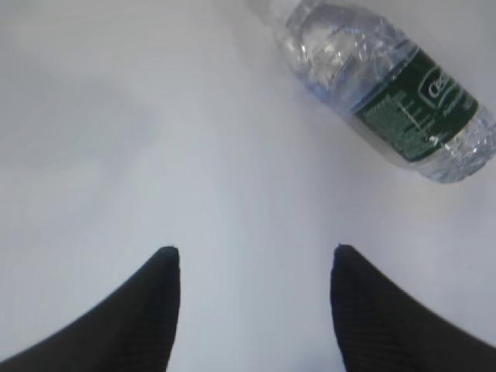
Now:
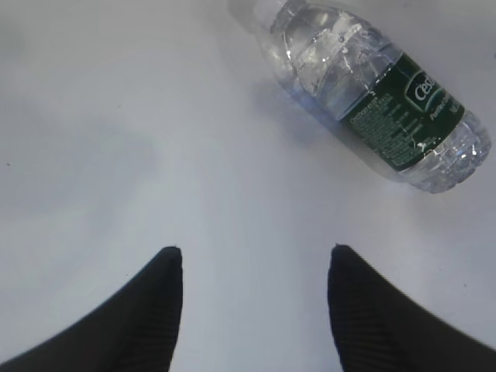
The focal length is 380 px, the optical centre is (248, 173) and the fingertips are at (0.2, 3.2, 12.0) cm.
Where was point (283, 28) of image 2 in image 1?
[299, 22]
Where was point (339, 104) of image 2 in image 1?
[352, 95]
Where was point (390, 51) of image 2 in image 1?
[406, 48]
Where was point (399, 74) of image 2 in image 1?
[414, 71]
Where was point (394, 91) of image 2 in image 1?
[408, 89]
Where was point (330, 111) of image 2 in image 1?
[344, 103]
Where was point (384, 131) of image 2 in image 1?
[397, 125]
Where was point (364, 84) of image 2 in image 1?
[379, 77]
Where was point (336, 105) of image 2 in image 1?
[350, 96]
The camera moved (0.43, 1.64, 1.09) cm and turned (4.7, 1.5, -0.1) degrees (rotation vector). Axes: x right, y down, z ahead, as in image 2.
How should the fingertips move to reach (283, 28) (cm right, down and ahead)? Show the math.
Match in image 1: (299, 22)
Lens distortion: small
With the camera's turn undone = (299, 22) rotated by (-4.7, -1.5, 0.1) degrees = (288, 58)
Disparity in y = 58 - 28 = 30 px
Pixels from centre = 58 - 173 = -115 px
Depth = (focal length * move down - pixels from centre * move ahead) / disparity = (380 * 1.64 - (-115) * 1.09) / 30 = (623.2 - (-125.35)) / 30 = 748.55 / 30 = 25.0 cm
Right of the camera = (x - centre x) * depth / focal length = (283 - 248) * 25.0 / 380 = 2.3 cm
Down from the camera = (y - centre y) * depth / focal length = (28 - 173) * 25.0 / 380 = -9.5 cm
From the fingertips = (right, down, depth) - fingertips = (2.3, -9.5, 25.0) - (0.2, 3.2, 12.0) = (2.1, -12.7, 13.0) cm
Is that point where the fingertips would close? no
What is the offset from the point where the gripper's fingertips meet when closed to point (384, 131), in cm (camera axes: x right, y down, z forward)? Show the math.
Match in image 1: (397, 125)
Lens distortion: small
With the camera's turn undone = (397, 125) rotated by (-4.7, -1.5, 0.1) degrees = (385, 157)
Disparity in y = 157 - 131 = 26 px
Pixels from centre = 157 - 173 = -16 px
Depth = (focal length * move down - pixels from centre * move ahead) / disparity = (380 * 1.64 - (-16) * 1.09) / 26 = (623.2 - (-17.44)) / 26 = 640.64 / 26 = 24.6 cm
Right of the camera = (x - centre x) * depth / focal length = (384 - 248) * 24.6 / 380 = 8.8 cm
Down from the camera = (y - centre y) * depth / focal length = (131 - 173) * 24.6 / 380 = -2.7 cm
From the fingertips = (right, down, depth) - fingertips = (8.8, -2.7, 24.6) - (0.2, 3.2, 12.0) = (8.6, -5.9, 12.6) cm
Is that point where the fingertips would close? no
